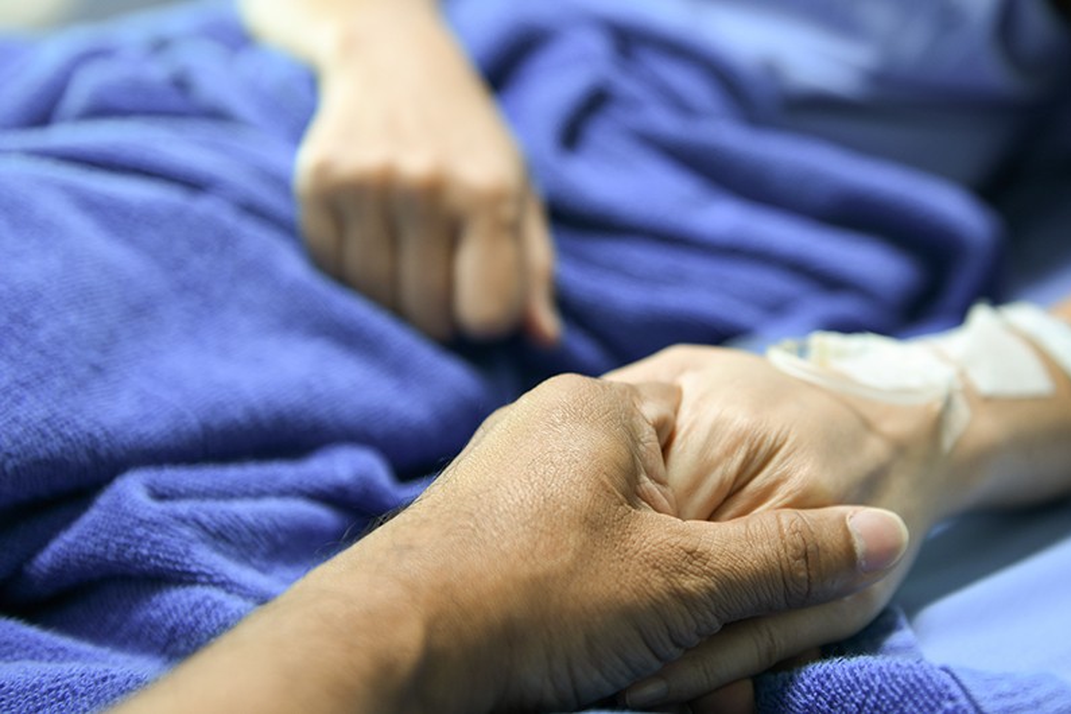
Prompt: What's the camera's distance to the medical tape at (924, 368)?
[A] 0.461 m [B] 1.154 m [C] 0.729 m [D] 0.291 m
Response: A

